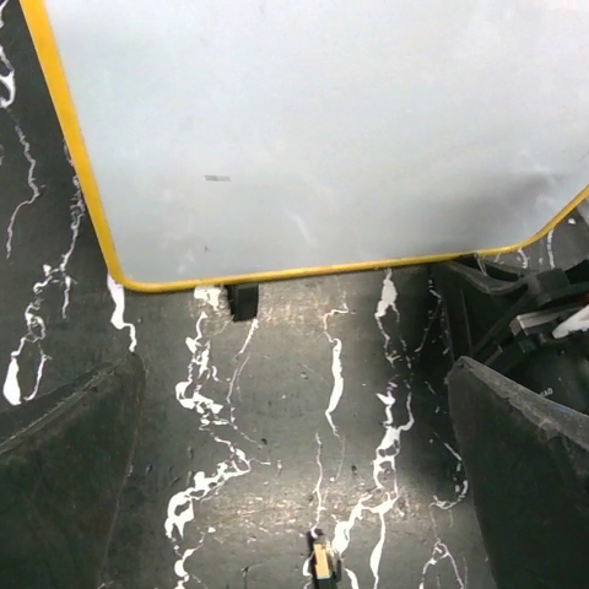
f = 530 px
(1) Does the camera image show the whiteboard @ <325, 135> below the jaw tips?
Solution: no
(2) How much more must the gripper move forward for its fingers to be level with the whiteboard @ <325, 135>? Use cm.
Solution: 10.5
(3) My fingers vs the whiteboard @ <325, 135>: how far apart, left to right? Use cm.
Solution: 1.1 to the right
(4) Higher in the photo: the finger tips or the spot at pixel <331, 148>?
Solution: the spot at pixel <331, 148>
